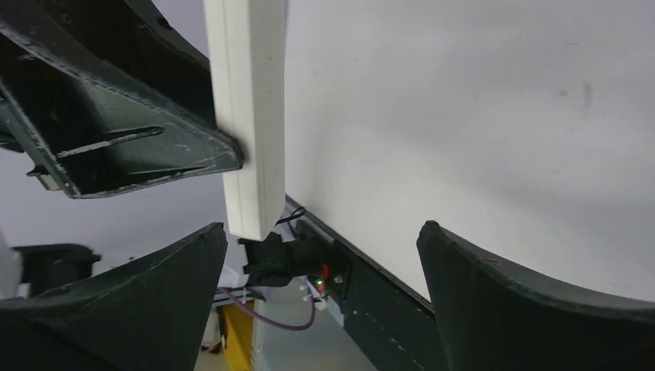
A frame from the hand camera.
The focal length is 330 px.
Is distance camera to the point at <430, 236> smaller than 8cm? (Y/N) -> N
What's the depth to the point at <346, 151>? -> Somewhere near 52.6cm.
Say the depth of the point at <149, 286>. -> About 8.3cm from the camera.
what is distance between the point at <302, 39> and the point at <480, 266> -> The distance is about 64.8cm.
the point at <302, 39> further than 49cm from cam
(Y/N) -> Y
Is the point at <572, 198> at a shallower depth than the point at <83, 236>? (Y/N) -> Y
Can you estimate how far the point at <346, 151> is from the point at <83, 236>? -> It's about 60.1cm.
